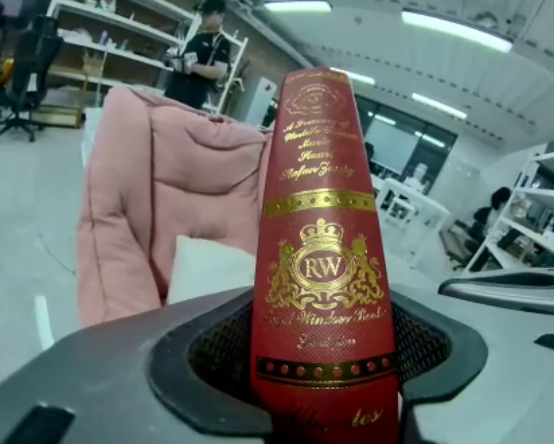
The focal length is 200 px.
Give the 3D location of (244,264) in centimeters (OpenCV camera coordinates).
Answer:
(-9.4, 12.0, 58.6)

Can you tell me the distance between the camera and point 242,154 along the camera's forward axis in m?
0.623

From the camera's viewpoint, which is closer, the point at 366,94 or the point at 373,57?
the point at 373,57

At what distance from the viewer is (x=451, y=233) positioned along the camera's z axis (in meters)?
3.688

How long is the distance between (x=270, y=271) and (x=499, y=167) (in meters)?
6.382

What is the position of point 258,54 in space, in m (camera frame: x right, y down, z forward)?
(-0.522, -3.496, 3.465)

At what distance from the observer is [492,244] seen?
163.9 cm

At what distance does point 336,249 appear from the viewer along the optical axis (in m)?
0.083

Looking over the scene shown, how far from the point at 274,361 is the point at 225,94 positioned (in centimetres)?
398.9

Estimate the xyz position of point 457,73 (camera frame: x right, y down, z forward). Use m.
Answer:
(2.884, -2.358, 1.930)

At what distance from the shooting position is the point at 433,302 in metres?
0.078

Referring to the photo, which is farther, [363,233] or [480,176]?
[480,176]

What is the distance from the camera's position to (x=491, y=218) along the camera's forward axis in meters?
3.282

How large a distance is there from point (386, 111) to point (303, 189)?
6.173 meters

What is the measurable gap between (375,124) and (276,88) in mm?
2973

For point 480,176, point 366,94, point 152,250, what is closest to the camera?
point 152,250

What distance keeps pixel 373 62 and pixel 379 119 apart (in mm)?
1860

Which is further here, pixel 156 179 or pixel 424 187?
pixel 424 187

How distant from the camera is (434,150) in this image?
408.7 cm

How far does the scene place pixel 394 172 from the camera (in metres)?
4.766

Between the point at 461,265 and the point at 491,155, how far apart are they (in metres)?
3.602

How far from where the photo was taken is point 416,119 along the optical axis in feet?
13.748

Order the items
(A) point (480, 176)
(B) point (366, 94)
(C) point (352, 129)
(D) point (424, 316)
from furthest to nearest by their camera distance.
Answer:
(B) point (366, 94), (A) point (480, 176), (C) point (352, 129), (D) point (424, 316)
